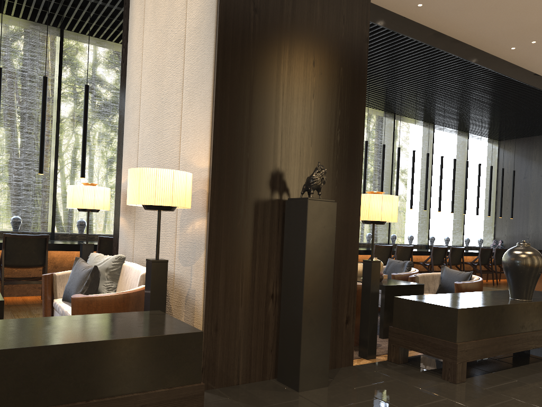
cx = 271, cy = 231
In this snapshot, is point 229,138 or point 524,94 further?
point 524,94

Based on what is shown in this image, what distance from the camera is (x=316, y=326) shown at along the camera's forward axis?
2967mm

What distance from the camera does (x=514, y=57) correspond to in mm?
8138

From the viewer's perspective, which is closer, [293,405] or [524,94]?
[293,405]

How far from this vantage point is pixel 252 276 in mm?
3036

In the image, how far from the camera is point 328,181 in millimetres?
3364

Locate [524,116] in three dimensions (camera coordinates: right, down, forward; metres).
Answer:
(6.00, -2.71, 11.09)

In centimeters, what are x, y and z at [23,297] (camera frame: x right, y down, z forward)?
(-313, 83, 591)

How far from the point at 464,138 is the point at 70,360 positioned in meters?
13.2

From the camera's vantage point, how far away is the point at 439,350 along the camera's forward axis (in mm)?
3336

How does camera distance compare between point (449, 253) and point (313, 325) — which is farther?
point (449, 253)

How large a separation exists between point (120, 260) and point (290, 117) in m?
1.78

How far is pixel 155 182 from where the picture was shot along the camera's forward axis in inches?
103

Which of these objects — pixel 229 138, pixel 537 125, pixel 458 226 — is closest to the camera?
pixel 229 138

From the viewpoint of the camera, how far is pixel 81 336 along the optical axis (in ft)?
6.47

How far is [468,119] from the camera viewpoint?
11528mm

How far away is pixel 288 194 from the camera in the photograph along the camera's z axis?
10.4 ft

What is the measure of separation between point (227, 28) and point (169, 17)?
98 centimetres

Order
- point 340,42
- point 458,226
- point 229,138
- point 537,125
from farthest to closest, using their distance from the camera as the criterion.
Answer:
point 458,226
point 537,125
point 340,42
point 229,138

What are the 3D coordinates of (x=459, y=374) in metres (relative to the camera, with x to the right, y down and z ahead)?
(1.30, 0.99, 3.23)

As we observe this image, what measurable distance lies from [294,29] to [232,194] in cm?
122

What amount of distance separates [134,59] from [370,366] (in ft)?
11.1

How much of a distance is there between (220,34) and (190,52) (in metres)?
0.47
